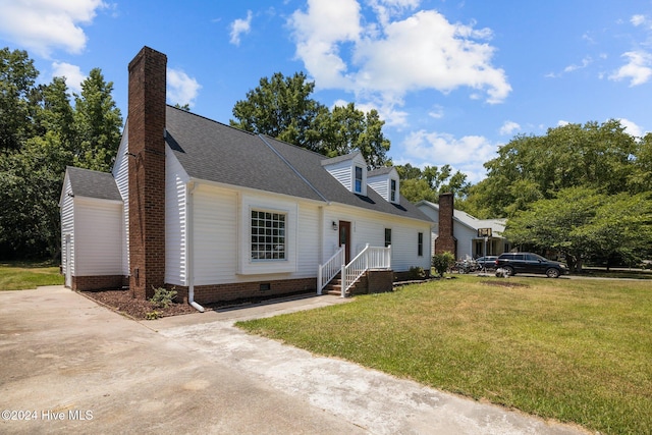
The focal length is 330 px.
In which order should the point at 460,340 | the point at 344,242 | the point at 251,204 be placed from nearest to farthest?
the point at 460,340
the point at 251,204
the point at 344,242

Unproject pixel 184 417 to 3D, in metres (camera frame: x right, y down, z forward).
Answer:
(-1.42, 2.01, 3.33)

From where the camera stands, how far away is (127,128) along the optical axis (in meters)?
11.2

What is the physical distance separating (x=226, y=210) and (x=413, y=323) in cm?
613

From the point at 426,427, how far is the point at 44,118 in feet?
123

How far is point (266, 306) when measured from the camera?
9.62m

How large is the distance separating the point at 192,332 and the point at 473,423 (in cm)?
541

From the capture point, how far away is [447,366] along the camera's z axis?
15.6 feet

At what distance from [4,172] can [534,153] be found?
147 feet

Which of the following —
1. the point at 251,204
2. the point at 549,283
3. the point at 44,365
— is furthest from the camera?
the point at 549,283

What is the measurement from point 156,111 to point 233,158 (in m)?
2.83

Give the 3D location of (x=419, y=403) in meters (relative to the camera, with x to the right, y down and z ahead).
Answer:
(1.03, 2.07, 3.67)

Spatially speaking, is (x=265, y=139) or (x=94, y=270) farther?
(x=265, y=139)

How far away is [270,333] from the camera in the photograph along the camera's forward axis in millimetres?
6570

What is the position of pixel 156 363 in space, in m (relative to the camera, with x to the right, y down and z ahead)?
(-2.51, 2.15, 4.89)

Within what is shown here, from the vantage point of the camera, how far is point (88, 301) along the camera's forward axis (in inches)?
394

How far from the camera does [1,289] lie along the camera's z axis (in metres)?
12.2

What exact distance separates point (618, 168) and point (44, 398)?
40.3 metres

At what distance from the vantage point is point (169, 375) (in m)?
4.43

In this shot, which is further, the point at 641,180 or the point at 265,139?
the point at 641,180

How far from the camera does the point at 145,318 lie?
781cm

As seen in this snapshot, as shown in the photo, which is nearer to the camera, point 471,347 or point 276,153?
point 471,347

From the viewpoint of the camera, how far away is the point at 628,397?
3805 mm
